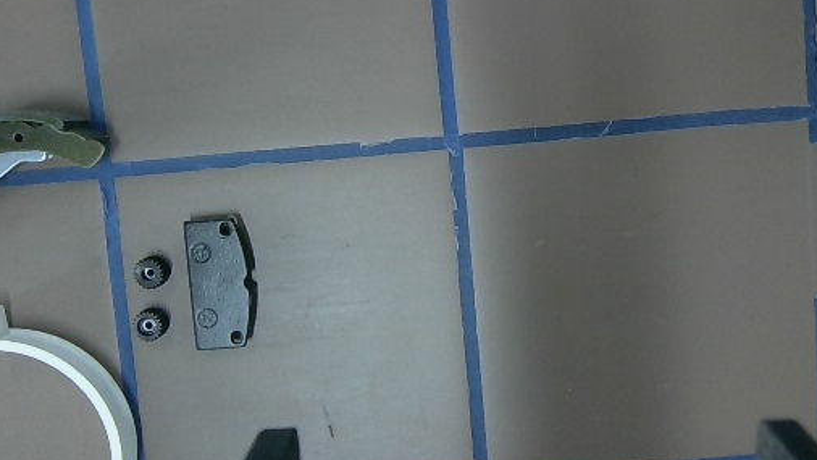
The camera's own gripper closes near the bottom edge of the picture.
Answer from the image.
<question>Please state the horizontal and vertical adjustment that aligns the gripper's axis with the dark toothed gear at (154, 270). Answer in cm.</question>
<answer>left 22.6; down 4.8</answer>
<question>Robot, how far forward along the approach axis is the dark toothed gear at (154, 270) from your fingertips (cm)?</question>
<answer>34.3</answer>
